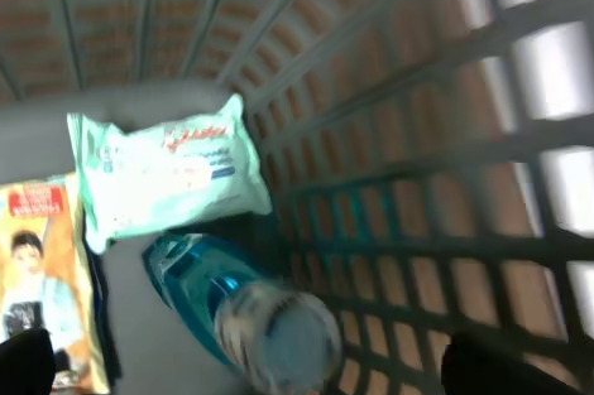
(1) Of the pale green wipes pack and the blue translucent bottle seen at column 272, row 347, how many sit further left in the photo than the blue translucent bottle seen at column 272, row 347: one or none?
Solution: one
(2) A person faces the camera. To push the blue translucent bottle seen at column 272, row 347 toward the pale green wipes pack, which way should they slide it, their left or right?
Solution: right
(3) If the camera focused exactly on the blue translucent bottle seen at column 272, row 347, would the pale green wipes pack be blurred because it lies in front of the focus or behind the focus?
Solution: behind the focus
